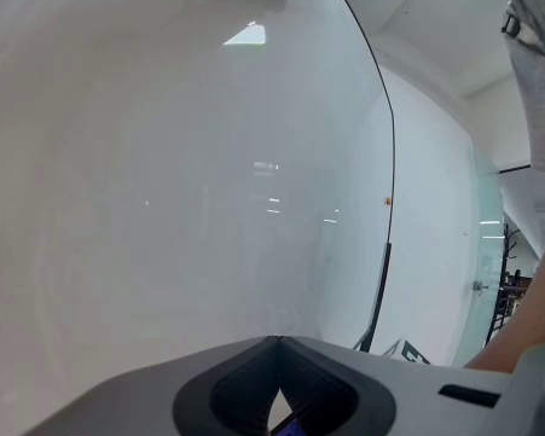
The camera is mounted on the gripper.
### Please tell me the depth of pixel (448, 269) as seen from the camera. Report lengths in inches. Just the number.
38

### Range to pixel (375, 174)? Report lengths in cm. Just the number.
41

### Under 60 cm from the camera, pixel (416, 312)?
Nope.

